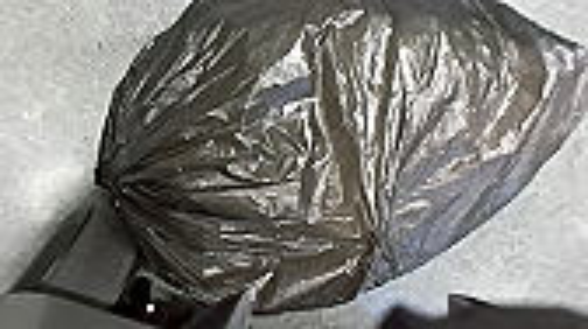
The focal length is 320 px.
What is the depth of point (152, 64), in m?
0.219
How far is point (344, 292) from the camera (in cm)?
22.9
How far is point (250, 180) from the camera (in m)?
0.189
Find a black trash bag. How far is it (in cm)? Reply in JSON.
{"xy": [334, 127], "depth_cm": 18.0}
